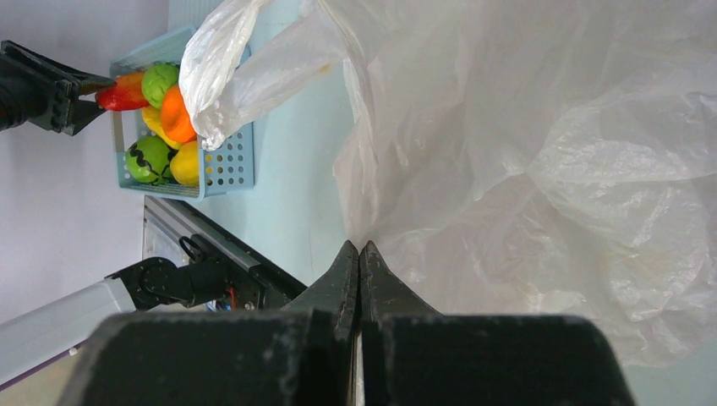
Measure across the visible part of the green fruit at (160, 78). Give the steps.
Real size ~ 6.4 cm
Opposite edges: (146, 99), (170, 64)
Size in the image = sqrt((170 - 146)**2 + (99 - 64)**2) = 42 px
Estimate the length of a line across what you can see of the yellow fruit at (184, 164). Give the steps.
Real size ~ 5.9 cm
Opposite edges: (184, 144), (184, 184)
Size in the image = 184 - 144 = 40 px
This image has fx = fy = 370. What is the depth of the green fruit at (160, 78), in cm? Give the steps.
Distance from the camera = focal length * real size / size in the image = 370 * 6.4 / 42 = 56.4 cm
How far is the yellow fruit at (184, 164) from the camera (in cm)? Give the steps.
Distance from the camera = focal length * real size / size in the image = 370 * 5.9 / 40 = 54.6 cm
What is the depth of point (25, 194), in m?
0.60
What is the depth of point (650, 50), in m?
0.23
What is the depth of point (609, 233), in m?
0.25
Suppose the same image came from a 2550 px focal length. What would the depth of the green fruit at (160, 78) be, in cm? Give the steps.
Distance from the camera = focal length * real size / size in the image = 2550 * 6.4 / 42 = 388.6 cm
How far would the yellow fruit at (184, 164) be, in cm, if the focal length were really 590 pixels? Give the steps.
Distance from the camera = focal length * real size / size in the image = 590 * 5.9 / 40 = 87.0 cm
